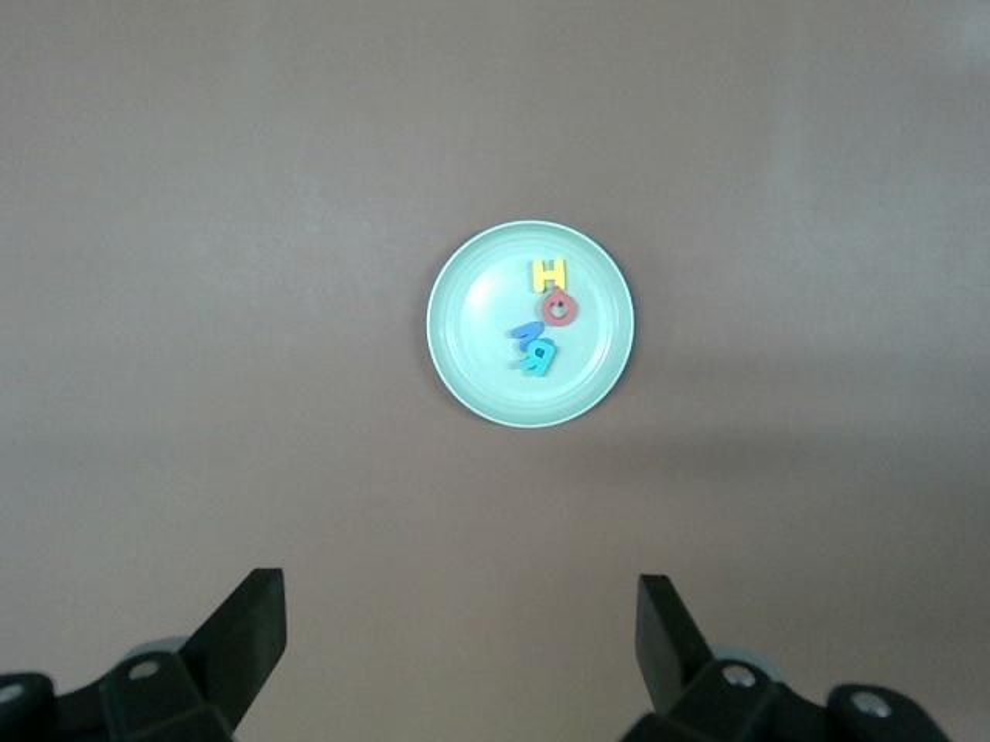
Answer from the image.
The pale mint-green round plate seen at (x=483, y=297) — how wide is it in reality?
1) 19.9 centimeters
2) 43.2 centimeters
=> 1
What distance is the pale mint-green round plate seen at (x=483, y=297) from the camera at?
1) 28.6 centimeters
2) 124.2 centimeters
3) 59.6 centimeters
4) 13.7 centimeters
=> 3
